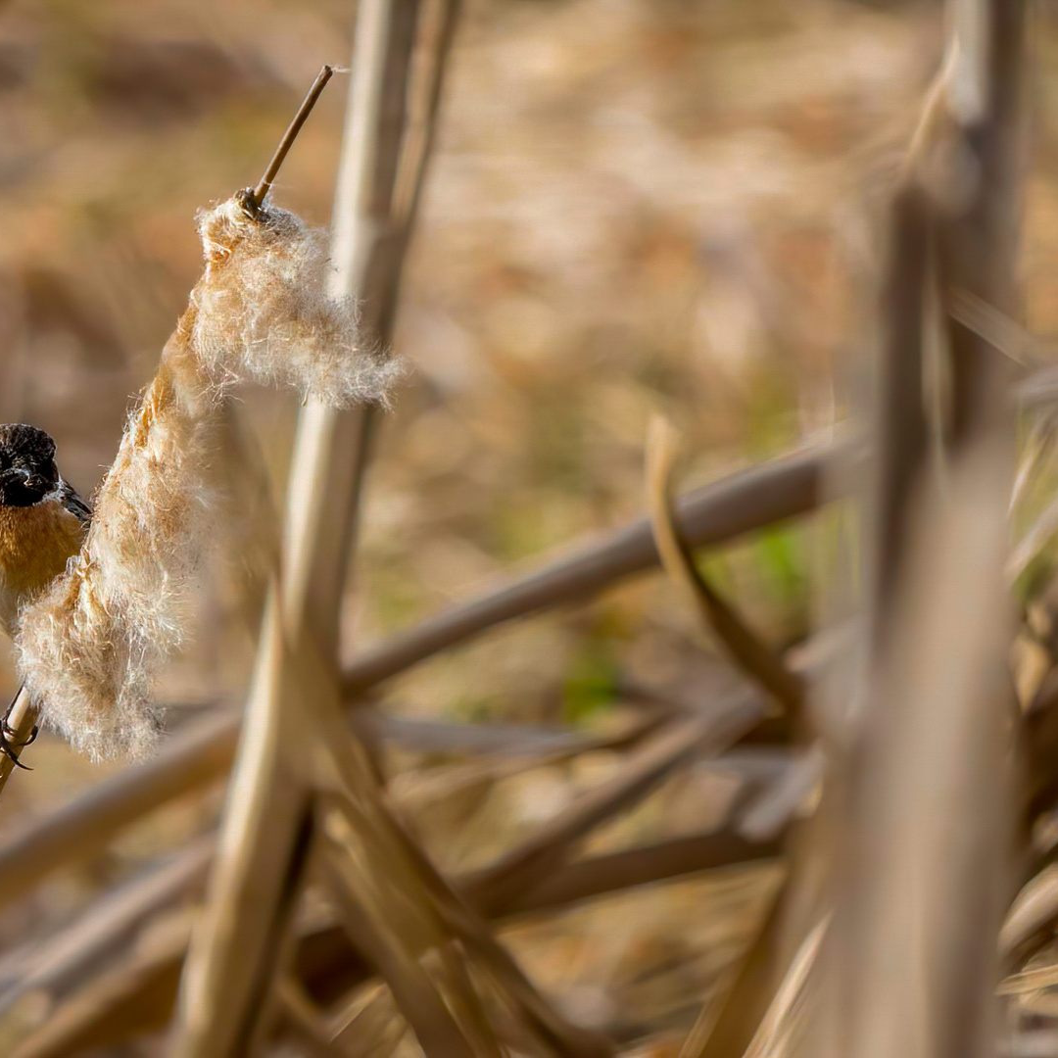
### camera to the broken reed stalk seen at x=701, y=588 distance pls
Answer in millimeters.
601

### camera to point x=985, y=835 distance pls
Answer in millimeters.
292

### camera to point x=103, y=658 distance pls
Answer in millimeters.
382

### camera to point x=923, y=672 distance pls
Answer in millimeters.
307

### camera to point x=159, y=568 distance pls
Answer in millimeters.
367

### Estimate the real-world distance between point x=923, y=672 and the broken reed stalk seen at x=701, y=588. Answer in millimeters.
295

